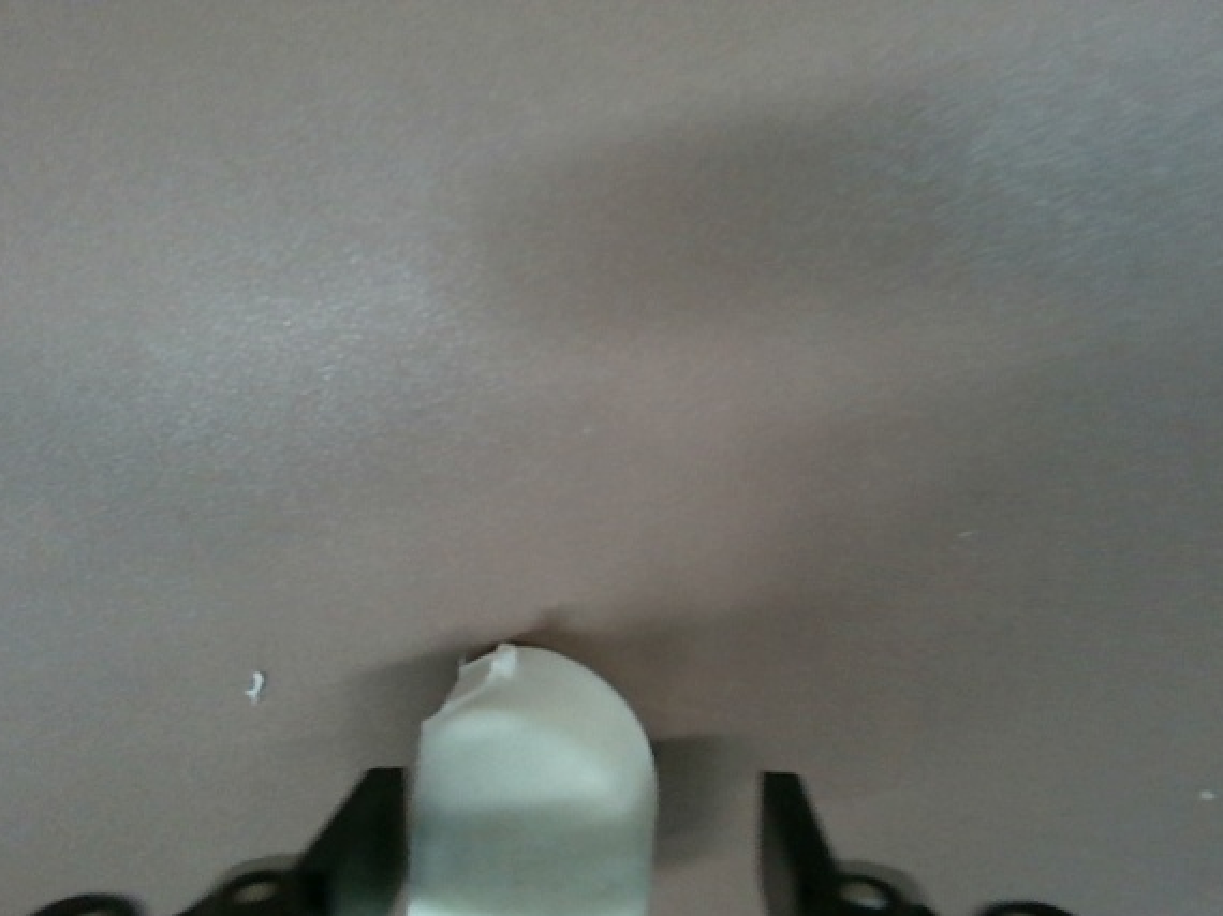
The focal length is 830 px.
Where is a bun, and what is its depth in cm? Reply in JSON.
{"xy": [531, 837], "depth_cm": 13.8}
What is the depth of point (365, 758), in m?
0.174
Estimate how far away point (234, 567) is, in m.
0.162
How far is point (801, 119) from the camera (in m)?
0.139
